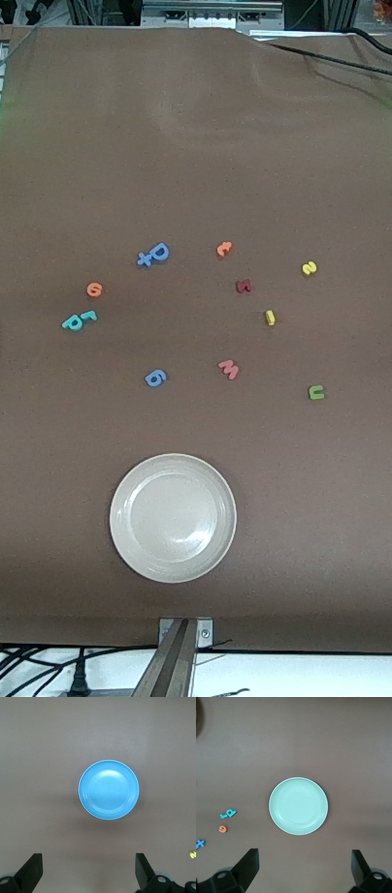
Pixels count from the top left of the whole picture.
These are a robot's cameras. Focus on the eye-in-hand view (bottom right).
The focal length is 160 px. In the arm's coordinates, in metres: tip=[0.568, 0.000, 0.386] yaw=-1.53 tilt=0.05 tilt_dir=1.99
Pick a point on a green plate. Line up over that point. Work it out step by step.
Green plate: pixel (298, 805)
Spot straight below the gripper: (317, 798)
Offset right in the picture ≈ -0.067 m
Offset up in the picture ≈ -0.026 m
Picture right, in the arm's axes = (cos(yaw), sin(yaw)) = (cos(-1.53), sin(-1.53)) = (0.041, -0.999)
Picture up, in the arm's axes = (-sin(yaw), cos(yaw)) = (0.999, 0.041)
Move = offset right × picture right + offset up × picture up = -0.067 × (0.041, -0.999) + (-0.026) × (0.999, 0.041) = (-0.029, 0.066) m
Target = tip + move = (0.568, 0.000) + (-0.029, 0.066) = (0.539, 0.066) m
Distance to move = √((-0.029)² + 0.066²) = 0.072 m
Lined up before the move (within 0.02 m)? 0.072 ≥ 0.02, so no
